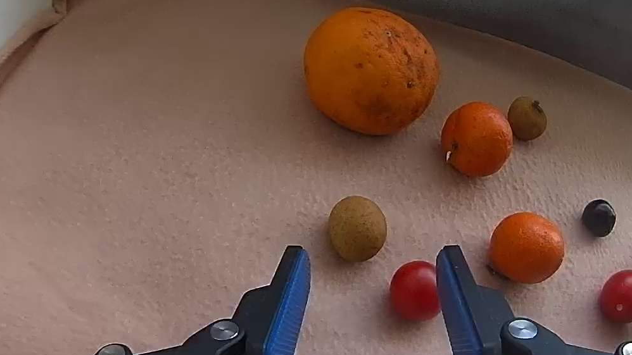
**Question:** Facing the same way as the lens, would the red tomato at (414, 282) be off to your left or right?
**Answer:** right

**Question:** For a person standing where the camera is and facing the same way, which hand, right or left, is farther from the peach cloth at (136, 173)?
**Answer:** right

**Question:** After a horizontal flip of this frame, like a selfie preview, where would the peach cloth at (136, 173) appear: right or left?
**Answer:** right

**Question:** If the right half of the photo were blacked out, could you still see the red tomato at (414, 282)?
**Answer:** no

